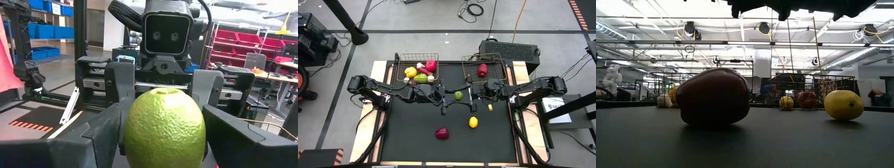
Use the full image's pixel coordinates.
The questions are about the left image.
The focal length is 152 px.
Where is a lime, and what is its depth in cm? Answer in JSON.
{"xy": [164, 128], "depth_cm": 7.9}
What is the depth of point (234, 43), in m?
4.372
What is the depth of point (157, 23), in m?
0.143
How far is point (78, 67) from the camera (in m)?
0.159
